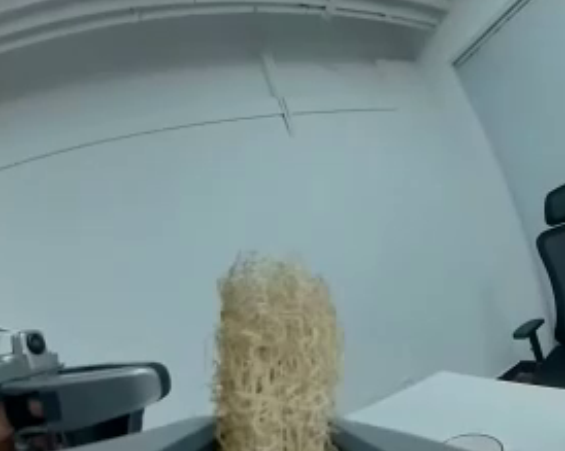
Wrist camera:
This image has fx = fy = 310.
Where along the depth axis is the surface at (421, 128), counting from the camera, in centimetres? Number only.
225.0
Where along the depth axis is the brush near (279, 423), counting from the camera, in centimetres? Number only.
7.8
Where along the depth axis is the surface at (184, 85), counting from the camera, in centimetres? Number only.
189.1
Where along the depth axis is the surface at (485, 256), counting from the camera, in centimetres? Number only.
203.9
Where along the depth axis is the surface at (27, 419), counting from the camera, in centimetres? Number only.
13.1
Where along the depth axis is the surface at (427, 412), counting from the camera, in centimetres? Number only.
54.2
